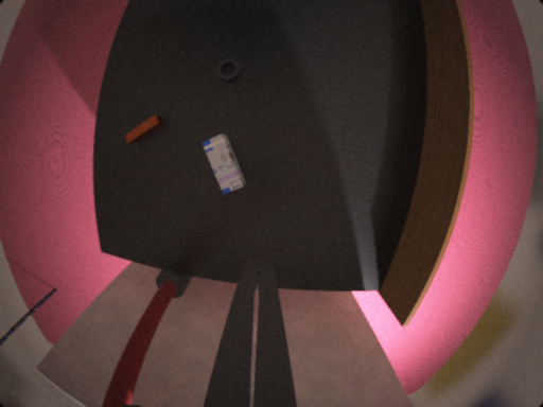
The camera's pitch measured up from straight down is 15 degrees.
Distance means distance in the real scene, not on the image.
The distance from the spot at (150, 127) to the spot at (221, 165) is 0.19 m.
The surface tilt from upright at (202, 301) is 0 degrees.
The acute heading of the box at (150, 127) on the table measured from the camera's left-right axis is 22 degrees.
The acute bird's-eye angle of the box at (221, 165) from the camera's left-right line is 69 degrees.
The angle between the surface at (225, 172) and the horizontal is 0 degrees.
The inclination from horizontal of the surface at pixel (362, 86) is 0 degrees.
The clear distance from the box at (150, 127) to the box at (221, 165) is 0.12 m.
